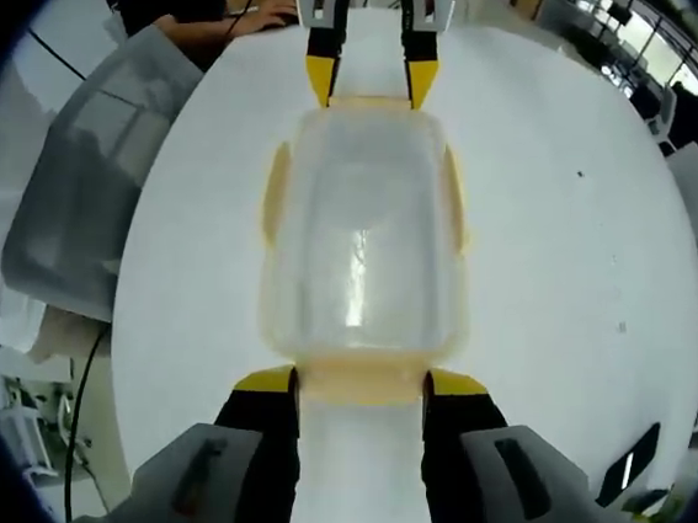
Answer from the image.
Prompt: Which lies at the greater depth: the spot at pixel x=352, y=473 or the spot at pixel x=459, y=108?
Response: The spot at pixel x=459, y=108

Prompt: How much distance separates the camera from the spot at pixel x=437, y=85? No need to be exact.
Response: 0.28 meters

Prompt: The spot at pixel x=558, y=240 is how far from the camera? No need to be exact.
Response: 0.21 meters

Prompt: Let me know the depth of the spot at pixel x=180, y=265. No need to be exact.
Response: 0.22 meters

